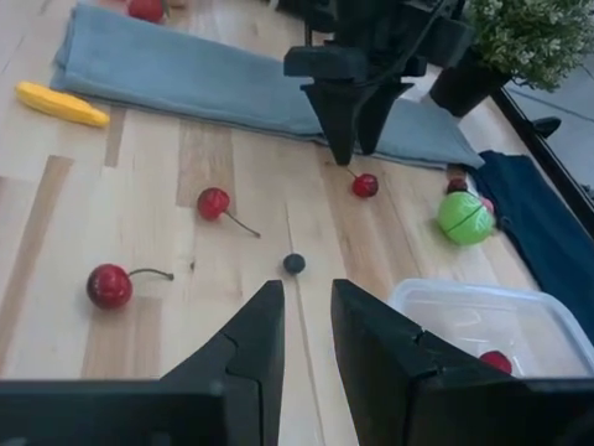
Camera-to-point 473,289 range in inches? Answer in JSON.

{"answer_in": 11.1}

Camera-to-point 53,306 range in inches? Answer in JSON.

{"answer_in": 8.1}

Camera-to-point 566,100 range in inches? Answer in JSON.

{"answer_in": 159.9}

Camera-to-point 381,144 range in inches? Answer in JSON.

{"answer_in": 17.3}

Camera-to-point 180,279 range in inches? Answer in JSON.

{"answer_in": 9.8}

